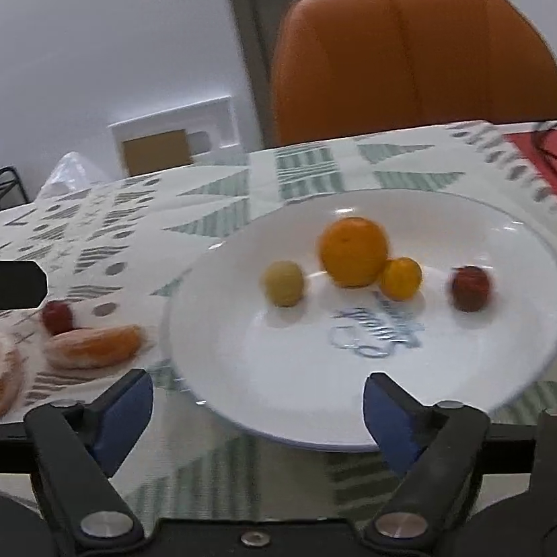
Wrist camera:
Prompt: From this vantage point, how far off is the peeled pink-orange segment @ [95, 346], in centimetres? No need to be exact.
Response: 29 centimetres

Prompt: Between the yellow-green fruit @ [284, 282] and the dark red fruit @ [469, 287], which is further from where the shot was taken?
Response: The yellow-green fruit

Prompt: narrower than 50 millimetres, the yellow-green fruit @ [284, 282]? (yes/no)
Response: Yes

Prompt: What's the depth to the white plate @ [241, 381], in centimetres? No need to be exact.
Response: 24 centimetres

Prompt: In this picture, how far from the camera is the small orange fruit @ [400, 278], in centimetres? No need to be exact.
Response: 27 centimetres

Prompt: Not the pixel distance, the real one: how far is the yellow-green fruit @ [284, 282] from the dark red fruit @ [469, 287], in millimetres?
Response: 105 millimetres

